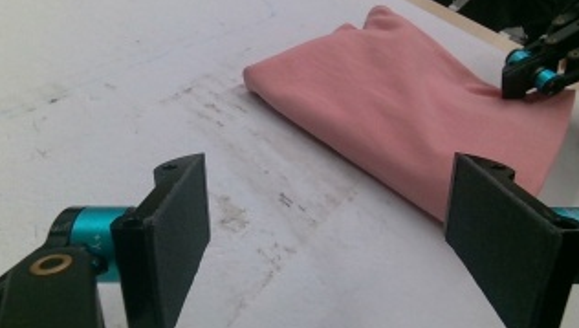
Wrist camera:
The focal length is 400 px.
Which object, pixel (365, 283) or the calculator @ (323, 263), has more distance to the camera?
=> calculator not visible
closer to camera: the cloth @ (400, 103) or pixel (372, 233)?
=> pixel (372, 233)
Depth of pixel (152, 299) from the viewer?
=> about 74 mm
